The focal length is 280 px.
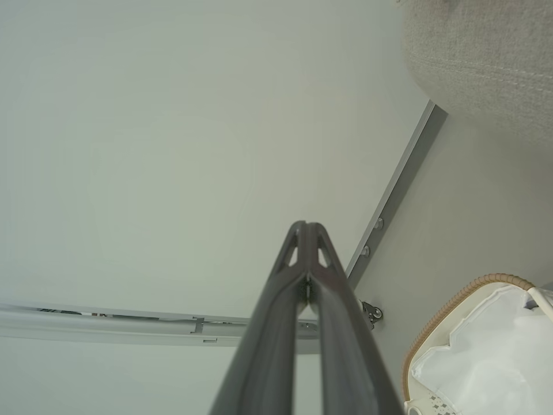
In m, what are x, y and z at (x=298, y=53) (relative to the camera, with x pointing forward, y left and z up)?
(0.553, -0.043, 0.305)

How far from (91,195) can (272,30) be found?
52.4cm

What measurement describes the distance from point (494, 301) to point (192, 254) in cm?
66.8

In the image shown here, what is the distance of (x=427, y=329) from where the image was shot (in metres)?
0.427

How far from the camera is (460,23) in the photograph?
21.0 centimetres

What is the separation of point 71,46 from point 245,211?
465mm

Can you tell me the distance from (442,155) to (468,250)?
24.1cm

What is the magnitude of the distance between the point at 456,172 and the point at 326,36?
0.401 meters

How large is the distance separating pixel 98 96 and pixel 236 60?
274mm

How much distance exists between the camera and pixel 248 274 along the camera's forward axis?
2.732 ft

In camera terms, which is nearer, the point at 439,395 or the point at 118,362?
the point at 439,395

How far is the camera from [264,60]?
555mm

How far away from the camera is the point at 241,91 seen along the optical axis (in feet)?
1.909

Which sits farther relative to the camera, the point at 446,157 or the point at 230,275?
the point at 230,275

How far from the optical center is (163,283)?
81.4 cm

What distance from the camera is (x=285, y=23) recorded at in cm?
52.6

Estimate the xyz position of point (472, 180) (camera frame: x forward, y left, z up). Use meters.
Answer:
(0.555, -0.408, 0.056)

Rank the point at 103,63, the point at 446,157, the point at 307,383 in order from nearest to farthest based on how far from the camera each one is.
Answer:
1. the point at 103,63
2. the point at 446,157
3. the point at 307,383

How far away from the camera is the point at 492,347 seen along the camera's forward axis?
1.305ft

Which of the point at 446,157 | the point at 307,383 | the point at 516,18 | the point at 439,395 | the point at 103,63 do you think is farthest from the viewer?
the point at 307,383

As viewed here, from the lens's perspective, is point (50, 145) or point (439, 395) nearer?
point (439, 395)

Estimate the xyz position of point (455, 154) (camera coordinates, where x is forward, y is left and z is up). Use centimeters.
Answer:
(60.9, -40.9, 12.1)

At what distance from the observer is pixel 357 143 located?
656 millimetres
